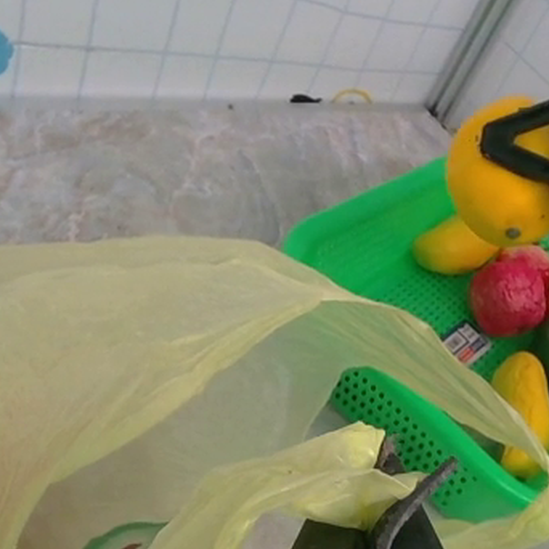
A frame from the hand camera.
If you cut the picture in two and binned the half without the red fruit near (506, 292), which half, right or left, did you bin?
left

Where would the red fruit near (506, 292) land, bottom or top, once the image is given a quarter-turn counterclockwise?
top

